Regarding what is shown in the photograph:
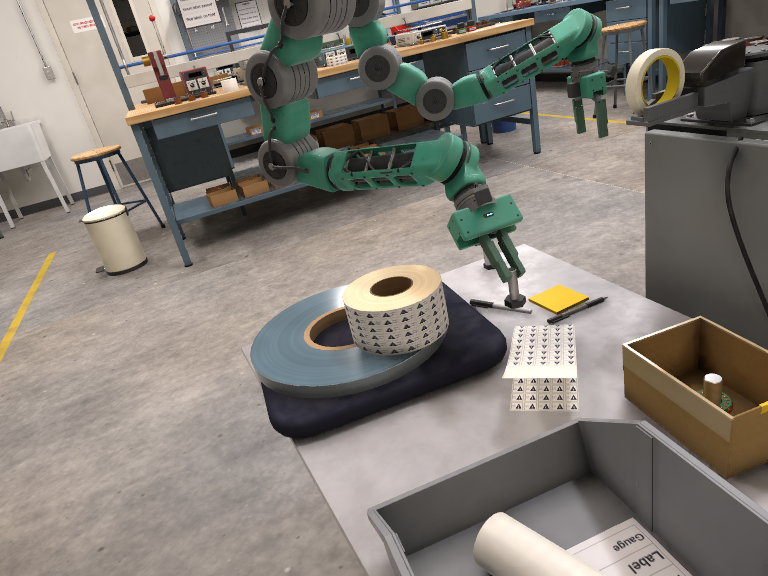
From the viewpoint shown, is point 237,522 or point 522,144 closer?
point 237,522

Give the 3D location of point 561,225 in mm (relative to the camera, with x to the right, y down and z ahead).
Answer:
(843, -297, 2647)

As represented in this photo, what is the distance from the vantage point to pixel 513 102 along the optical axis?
3.668 metres

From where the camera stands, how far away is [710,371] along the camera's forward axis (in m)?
0.848

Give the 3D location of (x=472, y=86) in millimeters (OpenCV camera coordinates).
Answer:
(224, -510, 1409)

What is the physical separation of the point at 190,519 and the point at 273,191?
2.351 m

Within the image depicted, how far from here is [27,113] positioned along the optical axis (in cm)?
553.2

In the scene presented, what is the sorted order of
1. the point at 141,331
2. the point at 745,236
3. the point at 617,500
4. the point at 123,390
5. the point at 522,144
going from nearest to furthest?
the point at 617,500, the point at 745,236, the point at 123,390, the point at 141,331, the point at 522,144

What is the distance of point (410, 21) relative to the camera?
3.862 m

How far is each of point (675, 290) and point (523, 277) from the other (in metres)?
0.311

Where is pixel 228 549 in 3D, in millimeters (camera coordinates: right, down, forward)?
(-366, 615, 1310)

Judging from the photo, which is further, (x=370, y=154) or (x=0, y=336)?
(x=0, y=336)

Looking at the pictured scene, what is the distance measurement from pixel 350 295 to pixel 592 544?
1.840 feet

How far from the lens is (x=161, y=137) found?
295.1cm

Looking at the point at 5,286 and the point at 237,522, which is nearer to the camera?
the point at 237,522

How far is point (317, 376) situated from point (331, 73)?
257.7 cm

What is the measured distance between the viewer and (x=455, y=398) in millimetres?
935

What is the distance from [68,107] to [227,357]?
482.6cm

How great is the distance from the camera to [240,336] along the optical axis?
2.292 metres

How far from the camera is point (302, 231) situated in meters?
3.389

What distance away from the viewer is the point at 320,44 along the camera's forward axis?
1.043 meters

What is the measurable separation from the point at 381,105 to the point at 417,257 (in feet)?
15.040

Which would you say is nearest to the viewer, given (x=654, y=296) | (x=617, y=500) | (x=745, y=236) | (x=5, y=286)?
(x=617, y=500)
